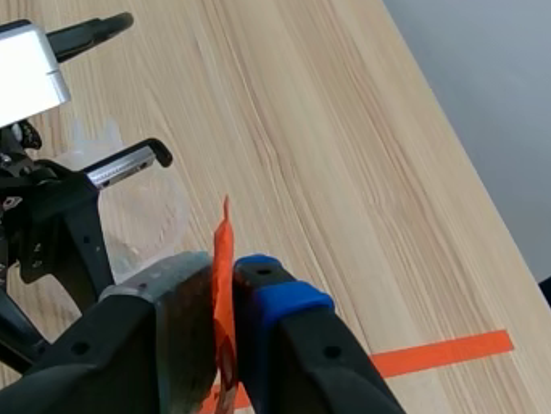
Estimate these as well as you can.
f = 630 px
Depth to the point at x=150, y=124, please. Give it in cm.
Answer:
55.0 cm
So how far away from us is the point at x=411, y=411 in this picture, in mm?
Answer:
464 mm
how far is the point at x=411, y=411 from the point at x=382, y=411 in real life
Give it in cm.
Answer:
42.2 cm
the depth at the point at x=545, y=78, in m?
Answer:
0.944 m
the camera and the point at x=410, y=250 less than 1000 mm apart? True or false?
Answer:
true
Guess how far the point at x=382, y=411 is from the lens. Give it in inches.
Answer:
2.9 in
